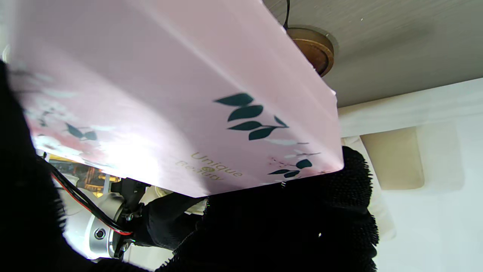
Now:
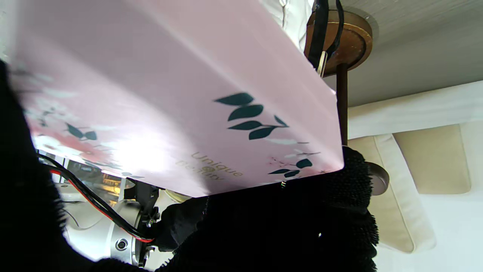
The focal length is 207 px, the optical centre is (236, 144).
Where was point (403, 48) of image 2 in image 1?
[361, 61]
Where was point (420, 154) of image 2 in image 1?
[382, 154]
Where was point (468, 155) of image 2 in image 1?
[422, 154]
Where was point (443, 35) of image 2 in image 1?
[393, 50]
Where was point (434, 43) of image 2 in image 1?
[387, 57]
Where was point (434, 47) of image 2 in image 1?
[387, 60]
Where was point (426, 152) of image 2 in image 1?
[388, 152]
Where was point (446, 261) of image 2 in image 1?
[404, 249]
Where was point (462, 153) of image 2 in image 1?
[417, 152]
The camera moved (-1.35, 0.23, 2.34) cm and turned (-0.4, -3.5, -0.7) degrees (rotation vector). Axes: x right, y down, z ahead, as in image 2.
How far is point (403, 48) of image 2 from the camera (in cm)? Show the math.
Match in image 1: (361, 61)
Lens distortion: small
Corrected for the turn = (361, 61) rotated by (0.4, 3.5, 0.7) degrees = (380, 58)
Parallax in x = 380 − 403 = -23 px
Pixels from centre = 380 − 236 = 144 px
Depth = (focal length × move right − pixels from centre × move ahead) / parallax = (207 × (-1.35) − 144 × 2.34) / (-23) = (-279.45 − 336.96) / (-23) = -616.41 / (-23) = 26.8 cm
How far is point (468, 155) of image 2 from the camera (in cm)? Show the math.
Match in image 1: (422, 154)
Lens distortion: too large to triangulate
Depth ≈ 31.5 cm
